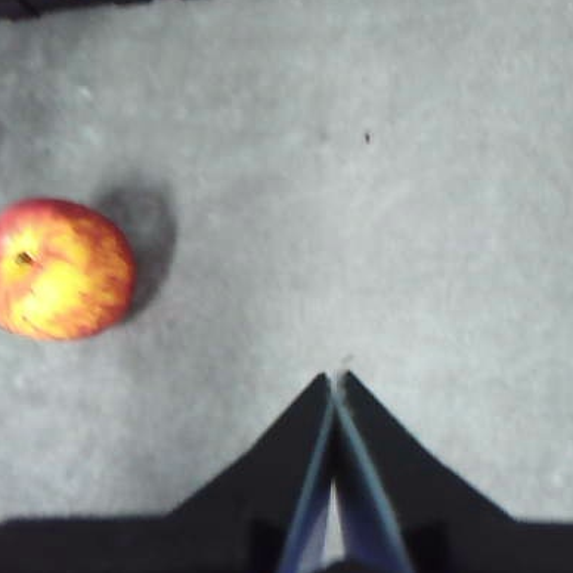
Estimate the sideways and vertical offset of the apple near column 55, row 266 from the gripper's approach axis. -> Left 13.4 centimetres, then down 4.5 centimetres.
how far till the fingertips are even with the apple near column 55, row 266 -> 18.1 centimetres.
